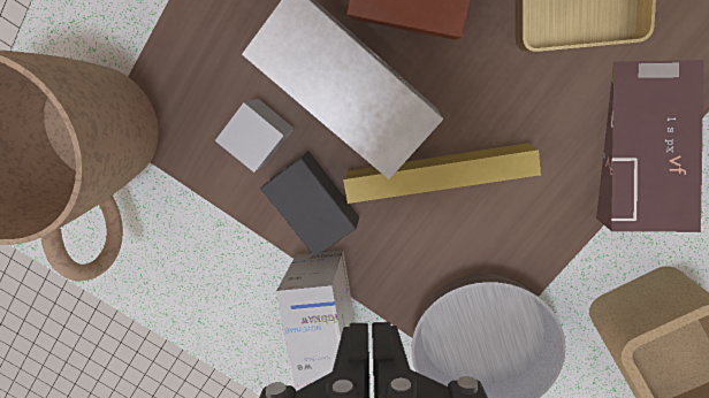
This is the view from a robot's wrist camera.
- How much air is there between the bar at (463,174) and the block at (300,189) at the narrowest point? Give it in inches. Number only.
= 0.2
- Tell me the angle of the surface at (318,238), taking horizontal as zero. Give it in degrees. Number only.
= 0
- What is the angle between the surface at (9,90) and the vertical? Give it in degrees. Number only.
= 7
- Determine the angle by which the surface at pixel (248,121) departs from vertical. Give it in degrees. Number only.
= 90
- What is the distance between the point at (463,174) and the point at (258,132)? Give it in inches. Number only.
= 4.9
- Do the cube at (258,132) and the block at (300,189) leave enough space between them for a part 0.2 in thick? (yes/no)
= yes
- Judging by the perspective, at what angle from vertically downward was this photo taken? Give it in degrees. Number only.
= 17
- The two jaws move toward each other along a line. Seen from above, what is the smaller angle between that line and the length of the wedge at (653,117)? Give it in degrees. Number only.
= 90
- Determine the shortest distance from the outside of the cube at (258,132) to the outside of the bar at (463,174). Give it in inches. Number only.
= 1.8
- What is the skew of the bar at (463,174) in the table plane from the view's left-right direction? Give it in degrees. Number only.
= 10
